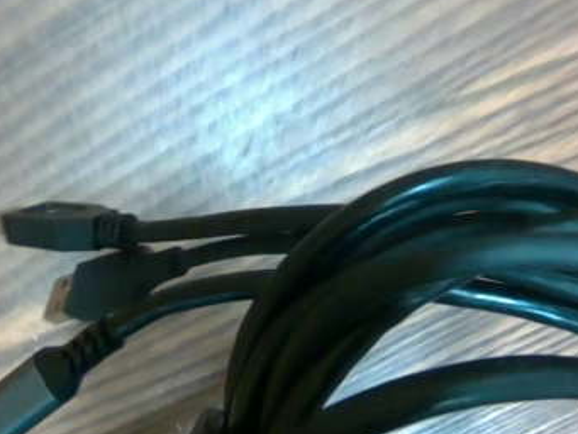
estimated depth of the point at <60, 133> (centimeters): 19.5
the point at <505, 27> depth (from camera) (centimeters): 21.4
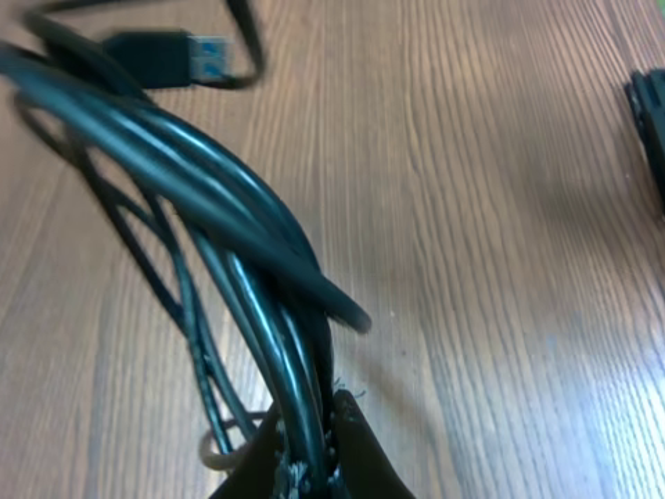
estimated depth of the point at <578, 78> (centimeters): 43.7
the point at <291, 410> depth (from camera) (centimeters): 7.5
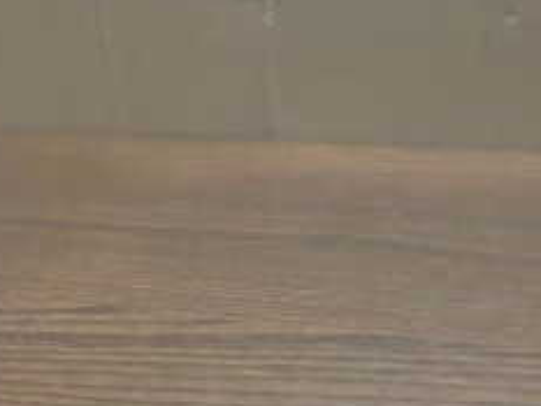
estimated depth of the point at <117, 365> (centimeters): 40.4
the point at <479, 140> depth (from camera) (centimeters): 61.7
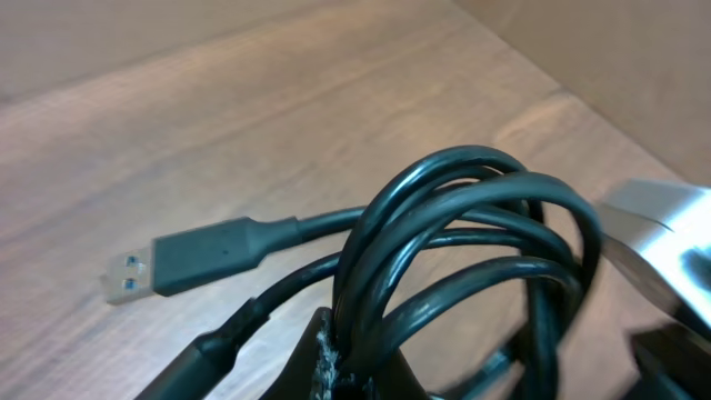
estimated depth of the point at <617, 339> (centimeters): 42.2
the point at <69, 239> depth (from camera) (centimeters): 34.3
